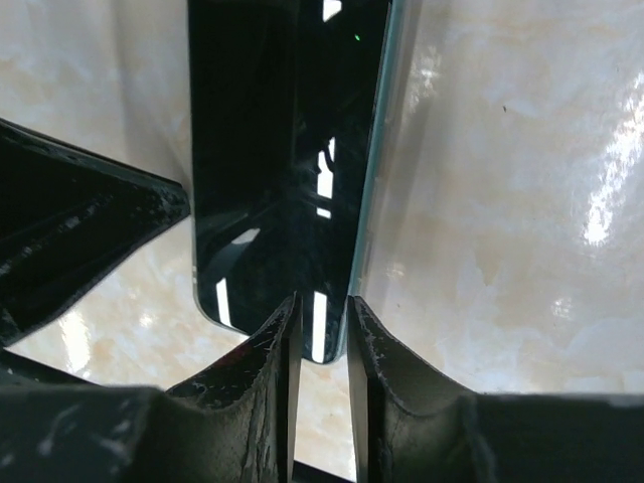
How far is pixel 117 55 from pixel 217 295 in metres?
0.11

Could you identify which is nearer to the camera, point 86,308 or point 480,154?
point 480,154

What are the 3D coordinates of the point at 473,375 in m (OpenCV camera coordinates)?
(0.063, 0.056, 0.177)

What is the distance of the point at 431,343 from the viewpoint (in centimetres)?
17.8

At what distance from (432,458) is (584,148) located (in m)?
0.12

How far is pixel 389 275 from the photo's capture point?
173 millimetres

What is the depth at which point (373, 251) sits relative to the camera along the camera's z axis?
0.17 meters

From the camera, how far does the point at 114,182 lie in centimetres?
15.5

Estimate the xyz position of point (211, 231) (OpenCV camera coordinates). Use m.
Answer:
(-0.047, -0.004, 0.187)

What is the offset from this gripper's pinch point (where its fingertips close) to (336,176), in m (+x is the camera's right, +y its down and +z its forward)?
(0.004, -0.045, 0.009)

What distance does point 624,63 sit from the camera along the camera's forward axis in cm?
12.1

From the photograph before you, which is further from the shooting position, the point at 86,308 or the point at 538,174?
the point at 86,308

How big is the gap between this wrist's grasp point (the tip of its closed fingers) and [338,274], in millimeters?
26

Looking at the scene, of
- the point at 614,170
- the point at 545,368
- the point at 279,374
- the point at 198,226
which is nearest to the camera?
the point at 279,374

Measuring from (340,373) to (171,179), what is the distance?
11.6 centimetres

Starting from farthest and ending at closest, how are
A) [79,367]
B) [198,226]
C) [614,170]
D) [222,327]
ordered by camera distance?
[79,367]
[222,327]
[198,226]
[614,170]

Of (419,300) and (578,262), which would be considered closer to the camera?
(578,262)

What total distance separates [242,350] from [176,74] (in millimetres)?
125

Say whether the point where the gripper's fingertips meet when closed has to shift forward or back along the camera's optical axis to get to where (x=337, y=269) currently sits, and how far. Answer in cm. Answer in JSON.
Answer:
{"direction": "forward", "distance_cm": 2.3}

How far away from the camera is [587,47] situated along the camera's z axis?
0.404 ft

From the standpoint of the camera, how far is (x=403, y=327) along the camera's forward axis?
0.590ft

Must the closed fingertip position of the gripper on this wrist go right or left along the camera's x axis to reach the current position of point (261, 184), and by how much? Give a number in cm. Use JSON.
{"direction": "left", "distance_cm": 2.4}

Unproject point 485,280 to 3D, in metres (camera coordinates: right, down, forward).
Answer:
(0.061, 0.014, 0.160)

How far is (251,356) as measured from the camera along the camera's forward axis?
91 mm

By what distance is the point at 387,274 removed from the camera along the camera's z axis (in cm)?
17.3

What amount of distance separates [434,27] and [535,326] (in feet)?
0.37

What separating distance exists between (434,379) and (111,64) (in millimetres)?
178
